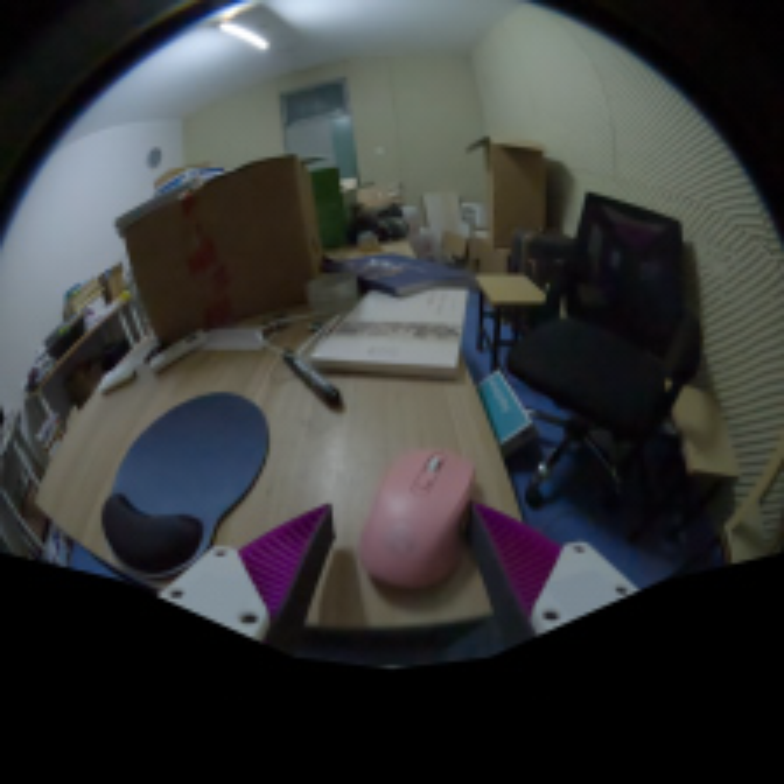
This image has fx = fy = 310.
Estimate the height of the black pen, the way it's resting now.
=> 0.6 inches
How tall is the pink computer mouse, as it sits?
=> 2.0 inches
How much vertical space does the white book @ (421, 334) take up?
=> 0.7 inches
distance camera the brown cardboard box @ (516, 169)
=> 57.2 inches
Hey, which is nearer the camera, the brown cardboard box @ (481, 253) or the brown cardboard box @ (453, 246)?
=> the brown cardboard box @ (481, 253)
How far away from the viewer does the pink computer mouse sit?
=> 5.8 inches
